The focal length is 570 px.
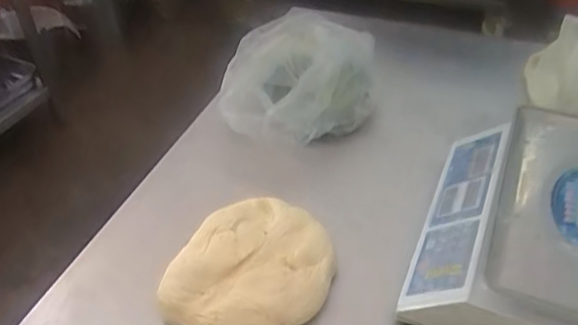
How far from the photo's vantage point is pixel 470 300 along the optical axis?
2.002 ft

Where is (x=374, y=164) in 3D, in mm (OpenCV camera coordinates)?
(134, 3, 892)

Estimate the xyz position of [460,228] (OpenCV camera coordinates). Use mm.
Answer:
(212, 81, 707)

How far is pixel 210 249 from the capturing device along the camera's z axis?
71.7 centimetres

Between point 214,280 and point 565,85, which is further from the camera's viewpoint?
point 565,85

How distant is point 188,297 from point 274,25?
0.64 meters

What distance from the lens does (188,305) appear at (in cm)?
67.4

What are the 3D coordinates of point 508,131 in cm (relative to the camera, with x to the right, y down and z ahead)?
(30.8, -4.3, 80.1)

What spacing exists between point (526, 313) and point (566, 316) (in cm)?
3.8

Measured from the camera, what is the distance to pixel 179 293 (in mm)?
684

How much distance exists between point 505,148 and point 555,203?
117 mm

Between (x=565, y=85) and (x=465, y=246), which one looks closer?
(x=465, y=246)

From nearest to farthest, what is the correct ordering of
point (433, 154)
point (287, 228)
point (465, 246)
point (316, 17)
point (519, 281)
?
point (519, 281) → point (465, 246) → point (287, 228) → point (433, 154) → point (316, 17)

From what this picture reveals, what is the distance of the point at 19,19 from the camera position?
230.2 cm

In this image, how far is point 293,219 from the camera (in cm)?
76.1

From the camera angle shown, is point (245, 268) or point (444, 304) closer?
point (444, 304)

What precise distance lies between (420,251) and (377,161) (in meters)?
0.21

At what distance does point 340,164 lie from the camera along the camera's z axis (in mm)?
916

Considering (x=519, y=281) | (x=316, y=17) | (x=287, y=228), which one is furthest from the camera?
(x=316, y=17)

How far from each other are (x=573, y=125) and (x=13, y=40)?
2.19 meters

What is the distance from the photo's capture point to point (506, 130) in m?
0.81

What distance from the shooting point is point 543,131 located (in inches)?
30.10

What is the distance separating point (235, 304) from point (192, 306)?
0.174 feet
